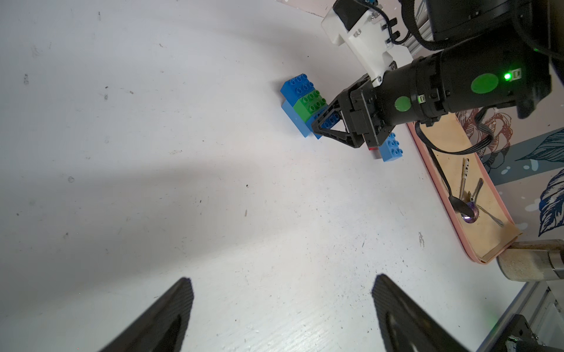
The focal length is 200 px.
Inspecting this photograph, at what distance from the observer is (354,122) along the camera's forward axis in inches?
8.99

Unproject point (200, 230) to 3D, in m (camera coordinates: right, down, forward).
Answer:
(-0.087, 0.060, 0.215)

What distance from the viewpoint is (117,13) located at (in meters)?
0.263

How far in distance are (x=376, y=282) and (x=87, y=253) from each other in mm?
227

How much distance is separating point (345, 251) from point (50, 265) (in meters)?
0.309

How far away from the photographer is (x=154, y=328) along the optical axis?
68mm

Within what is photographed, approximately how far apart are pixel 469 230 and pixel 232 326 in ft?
1.713

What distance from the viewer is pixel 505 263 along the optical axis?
440 mm

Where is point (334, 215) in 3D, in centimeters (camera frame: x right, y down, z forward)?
(8.1, 6.2, 29.9)

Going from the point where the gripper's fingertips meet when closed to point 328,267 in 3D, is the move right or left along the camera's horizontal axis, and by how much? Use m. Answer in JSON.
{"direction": "right", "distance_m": 0.064}

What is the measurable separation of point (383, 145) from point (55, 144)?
44.0 cm

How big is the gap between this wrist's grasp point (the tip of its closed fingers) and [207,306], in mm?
142

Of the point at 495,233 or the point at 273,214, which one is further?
the point at 495,233

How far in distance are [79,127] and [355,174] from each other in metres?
0.373

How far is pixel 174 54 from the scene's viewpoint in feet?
0.915

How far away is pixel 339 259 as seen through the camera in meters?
0.277

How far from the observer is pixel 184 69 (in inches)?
10.90

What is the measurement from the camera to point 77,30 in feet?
0.767

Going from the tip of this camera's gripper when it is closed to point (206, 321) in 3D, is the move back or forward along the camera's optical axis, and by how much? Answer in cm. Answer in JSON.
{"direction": "forward", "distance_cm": 9.4}

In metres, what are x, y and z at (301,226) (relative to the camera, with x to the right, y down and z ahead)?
(0.028, 0.069, 0.269)

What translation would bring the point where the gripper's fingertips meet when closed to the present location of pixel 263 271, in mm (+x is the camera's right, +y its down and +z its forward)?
(-20, 56, 133)

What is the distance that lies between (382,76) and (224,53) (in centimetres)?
24.0

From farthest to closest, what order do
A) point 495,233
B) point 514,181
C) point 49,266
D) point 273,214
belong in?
point 514,181
point 495,233
point 273,214
point 49,266

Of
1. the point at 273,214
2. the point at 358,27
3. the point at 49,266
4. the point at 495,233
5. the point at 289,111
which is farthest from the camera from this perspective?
the point at 495,233

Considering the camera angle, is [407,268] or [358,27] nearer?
[358,27]

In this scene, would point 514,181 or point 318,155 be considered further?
point 514,181

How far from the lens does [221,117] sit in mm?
275
